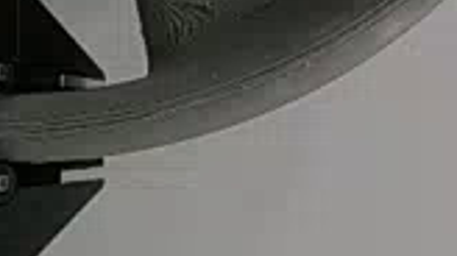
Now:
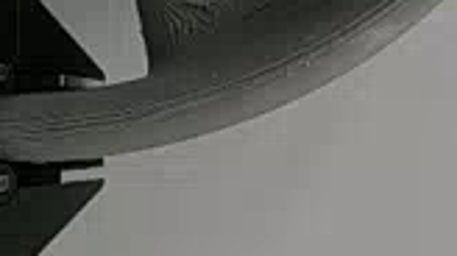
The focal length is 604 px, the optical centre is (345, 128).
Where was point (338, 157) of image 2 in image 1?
[310, 137]
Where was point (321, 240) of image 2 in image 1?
[298, 210]
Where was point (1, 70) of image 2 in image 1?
on the gripper
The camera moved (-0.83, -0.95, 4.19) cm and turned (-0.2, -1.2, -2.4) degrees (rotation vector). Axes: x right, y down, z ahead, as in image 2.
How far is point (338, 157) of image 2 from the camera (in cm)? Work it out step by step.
Same point in image 1: (310, 137)
Lens distortion: small
With the camera's turn undone = (310, 137) rotated by (0.2, 1.2, 2.4) degrees = (322, 134)
Shift in y = 134 - 157 = -23 px
Pixels from centre = 134 - 128 = 6 px
Depth = (focal length * move down - pixels from centre * move ahead) / shift = (604 * (-0.95) - 6 * 4.19) / (-23) = (-573.8 - 25.14) / (-23) = -598.94 / (-23) = 26.0 cm
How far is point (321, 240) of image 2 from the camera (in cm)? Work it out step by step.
Same point in image 1: (298, 210)
Lens distortion: small
With the camera's turn undone = (298, 210) rotated by (0.2, 1.2, 2.4) degrees = (307, 206)
Shift in y = 206 - 240 = -34 px
Pixels from centre = 206 - 128 = 78 px
Depth = (focal length * move down - pixels from centre * move ahead) / shift = (604 * (-0.95) - 78 * 4.19) / (-34) = (-573.8 - 326.82) / (-34) = -900.62 / (-34) = 26.5 cm
